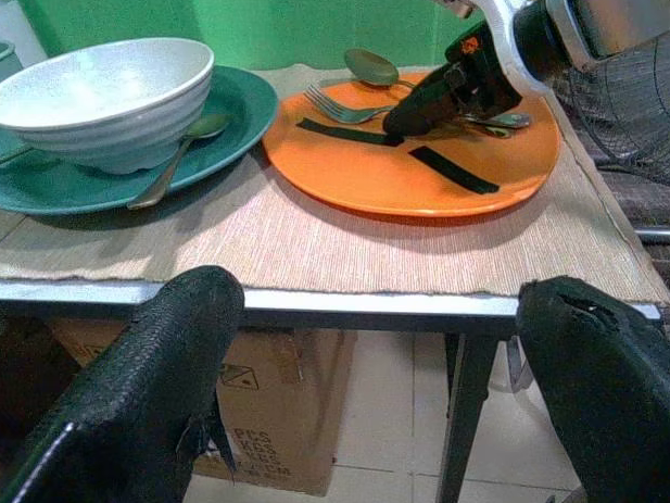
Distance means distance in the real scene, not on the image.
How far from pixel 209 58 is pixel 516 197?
0.749 ft

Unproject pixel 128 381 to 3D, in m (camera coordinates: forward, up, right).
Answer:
(0.060, -0.018, -0.028)

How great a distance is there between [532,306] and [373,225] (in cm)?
18.4

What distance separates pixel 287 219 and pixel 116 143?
0.377ft

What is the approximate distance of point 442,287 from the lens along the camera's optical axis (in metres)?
0.236

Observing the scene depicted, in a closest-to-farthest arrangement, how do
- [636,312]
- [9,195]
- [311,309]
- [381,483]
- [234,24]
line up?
[636,312] → [311,309] → [9,195] → [234,24] → [381,483]

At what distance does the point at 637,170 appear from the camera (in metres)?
0.702

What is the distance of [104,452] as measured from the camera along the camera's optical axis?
0.055 meters

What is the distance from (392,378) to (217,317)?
0.868m

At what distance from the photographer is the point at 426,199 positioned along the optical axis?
28.1 centimetres

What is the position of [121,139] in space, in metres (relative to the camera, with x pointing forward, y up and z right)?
(0.275, 0.069, -0.132)

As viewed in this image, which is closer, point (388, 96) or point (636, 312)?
point (636, 312)

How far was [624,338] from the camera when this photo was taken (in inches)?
2.71

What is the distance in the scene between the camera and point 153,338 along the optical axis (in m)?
0.068

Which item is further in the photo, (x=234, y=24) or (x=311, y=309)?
(x=234, y=24)

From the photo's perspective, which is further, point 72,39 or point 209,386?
point 72,39

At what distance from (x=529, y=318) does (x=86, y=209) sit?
0.794ft

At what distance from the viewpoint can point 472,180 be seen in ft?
0.968

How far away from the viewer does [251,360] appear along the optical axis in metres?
0.509

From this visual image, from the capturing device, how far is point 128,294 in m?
0.244

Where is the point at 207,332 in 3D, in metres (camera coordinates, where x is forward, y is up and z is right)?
(0.081, -0.015, -0.023)

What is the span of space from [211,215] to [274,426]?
1.413ft

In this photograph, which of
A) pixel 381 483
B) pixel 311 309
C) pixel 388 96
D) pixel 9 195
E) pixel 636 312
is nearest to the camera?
pixel 636 312
